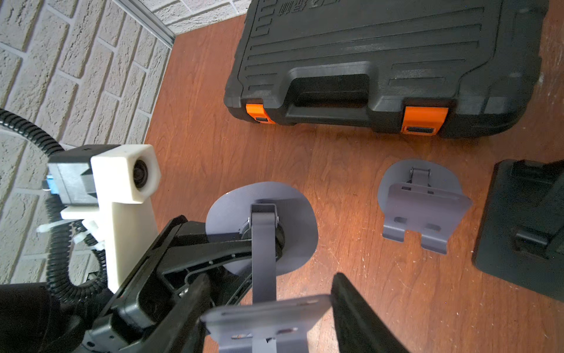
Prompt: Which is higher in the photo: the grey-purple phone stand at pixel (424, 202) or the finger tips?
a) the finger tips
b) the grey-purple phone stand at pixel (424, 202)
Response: b) the grey-purple phone stand at pixel (424, 202)

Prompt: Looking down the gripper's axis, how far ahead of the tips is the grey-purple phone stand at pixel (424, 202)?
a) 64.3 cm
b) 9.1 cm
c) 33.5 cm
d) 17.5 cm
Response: b) 9.1 cm

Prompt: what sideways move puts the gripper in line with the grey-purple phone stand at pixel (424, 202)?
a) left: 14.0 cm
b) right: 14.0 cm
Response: b) right: 14.0 cm

